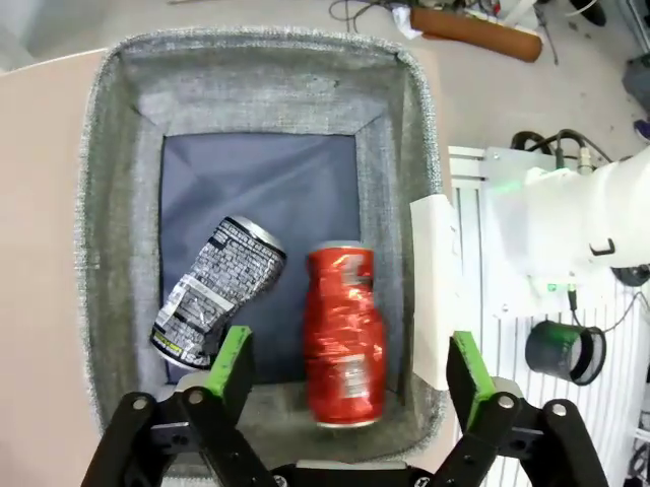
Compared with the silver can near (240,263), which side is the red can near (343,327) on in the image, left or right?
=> Right.
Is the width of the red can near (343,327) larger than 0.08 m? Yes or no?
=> No.
